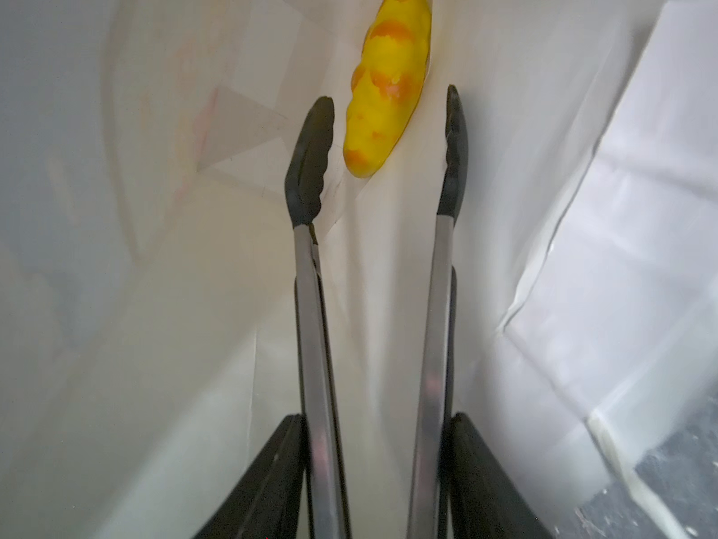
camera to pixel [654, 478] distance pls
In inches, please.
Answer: about 5.4 in
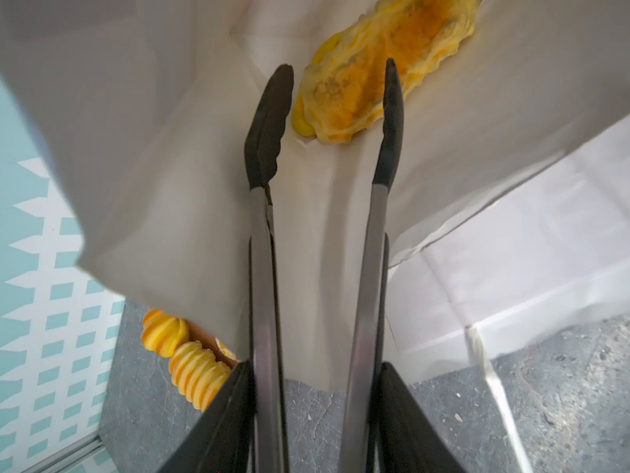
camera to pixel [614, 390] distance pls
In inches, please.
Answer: about 7.6 in
